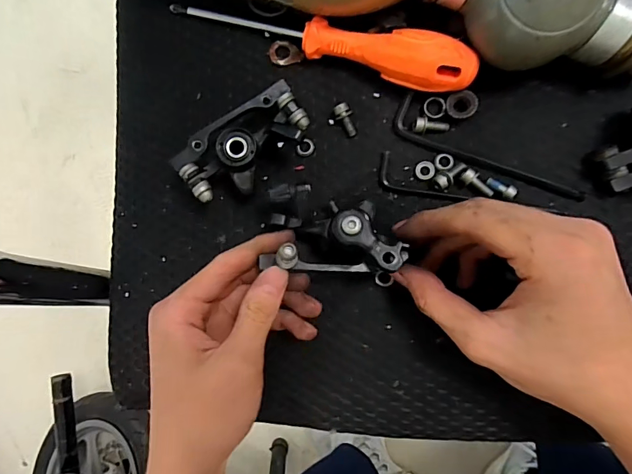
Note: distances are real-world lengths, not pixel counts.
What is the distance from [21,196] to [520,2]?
35.36 inches

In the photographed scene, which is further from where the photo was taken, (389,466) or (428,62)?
(389,466)

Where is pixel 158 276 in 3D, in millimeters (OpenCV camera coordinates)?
(-109, 27, 282)

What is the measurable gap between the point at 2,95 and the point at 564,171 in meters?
0.938

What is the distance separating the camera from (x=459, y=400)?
271 mm

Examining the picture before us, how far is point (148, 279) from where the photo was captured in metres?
0.283

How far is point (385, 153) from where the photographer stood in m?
0.281

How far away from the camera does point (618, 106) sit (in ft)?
0.898

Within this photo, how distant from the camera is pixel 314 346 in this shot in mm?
275

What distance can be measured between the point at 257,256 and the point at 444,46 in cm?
16.4

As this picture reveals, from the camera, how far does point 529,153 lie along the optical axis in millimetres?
276

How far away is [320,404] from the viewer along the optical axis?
27.6cm

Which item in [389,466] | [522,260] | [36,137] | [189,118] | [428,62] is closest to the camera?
[522,260]

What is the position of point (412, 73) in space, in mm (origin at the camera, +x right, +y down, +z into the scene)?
(56, -98, 260)

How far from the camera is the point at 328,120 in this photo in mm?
284

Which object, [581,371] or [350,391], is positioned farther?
[350,391]

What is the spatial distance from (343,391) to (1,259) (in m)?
0.210

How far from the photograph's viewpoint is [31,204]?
0.798 metres

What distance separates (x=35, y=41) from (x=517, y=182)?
89.7cm

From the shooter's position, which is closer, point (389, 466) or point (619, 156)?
point (619, 156)

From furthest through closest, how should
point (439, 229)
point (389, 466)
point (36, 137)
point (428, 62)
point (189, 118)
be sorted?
point (36, 137) → point (389, 466) → point (189, 118) → point (428, 62) → point (439, 229)

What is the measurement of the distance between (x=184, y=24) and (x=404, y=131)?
0.167 metres

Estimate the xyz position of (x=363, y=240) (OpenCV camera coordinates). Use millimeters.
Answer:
(25, 2, 238)
